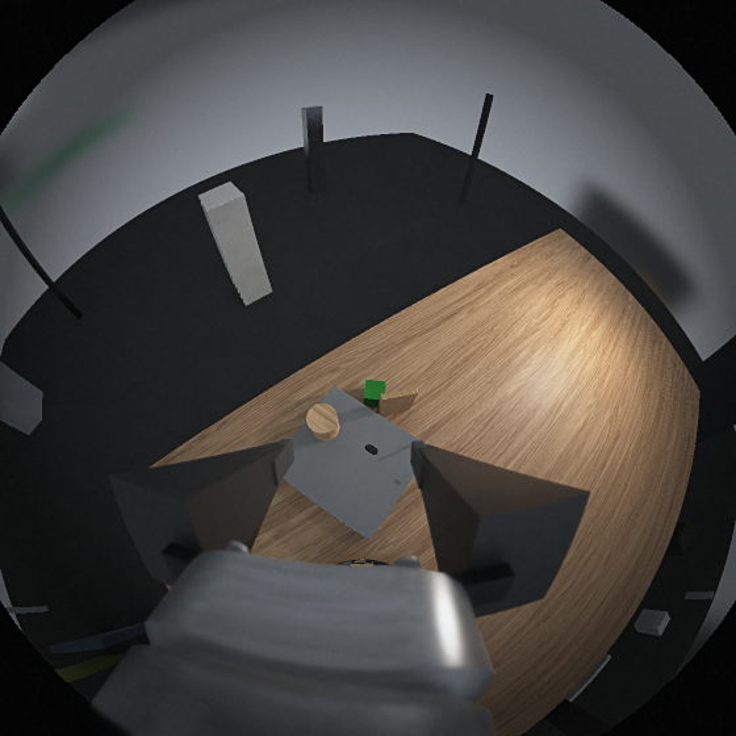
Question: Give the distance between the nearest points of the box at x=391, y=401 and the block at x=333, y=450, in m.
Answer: roughly 0.009 metres

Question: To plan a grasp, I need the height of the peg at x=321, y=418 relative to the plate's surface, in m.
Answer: roughly 0.056 metres

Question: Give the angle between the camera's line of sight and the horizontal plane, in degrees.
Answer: roughly 62 deg

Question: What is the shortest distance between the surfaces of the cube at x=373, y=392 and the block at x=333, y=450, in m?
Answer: roughly 0.011 metres

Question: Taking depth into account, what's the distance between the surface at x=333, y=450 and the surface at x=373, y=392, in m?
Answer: roughly 0.134 metres

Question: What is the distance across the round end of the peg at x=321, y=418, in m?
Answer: roughly 0.051 metres

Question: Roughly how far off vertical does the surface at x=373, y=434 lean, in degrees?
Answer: roughly 90 deg

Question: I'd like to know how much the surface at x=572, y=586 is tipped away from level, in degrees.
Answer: roughly 0 deg

